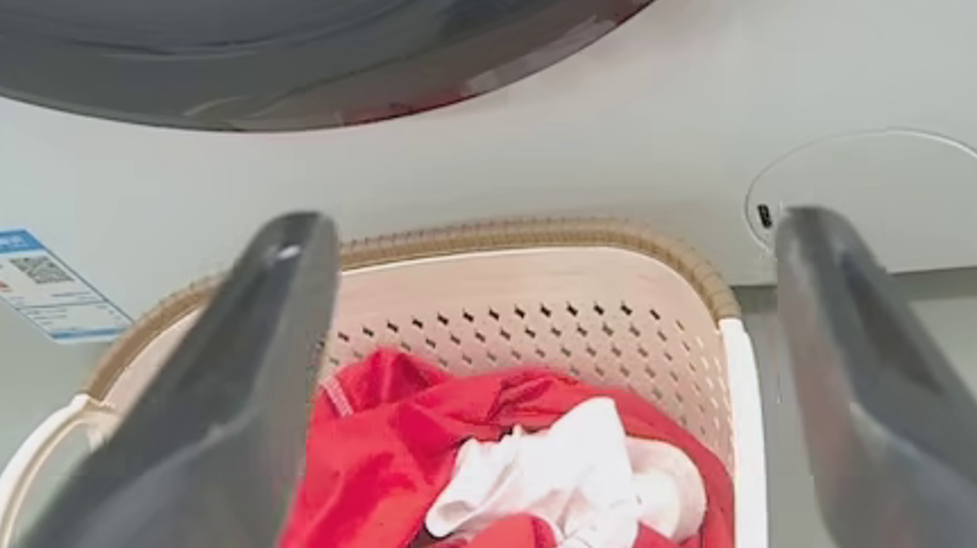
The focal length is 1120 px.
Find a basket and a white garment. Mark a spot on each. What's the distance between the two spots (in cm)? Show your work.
Basket: pixel (590, 297), depth ≈ 47.8 cm
White garment: pixel (590, 478), depth ≈ 46.2 cm
Offset in the image plane ≈ 7.4 cm
Depth offset = 47.8 − 46.2 = 1.6 cm
Straight-line distance = √(offset in the image plane² + depth offset²) = √(7.4² + 1.6²) = 7.6 cm
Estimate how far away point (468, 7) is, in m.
0.388
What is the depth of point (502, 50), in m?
0.399
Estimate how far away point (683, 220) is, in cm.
51.8
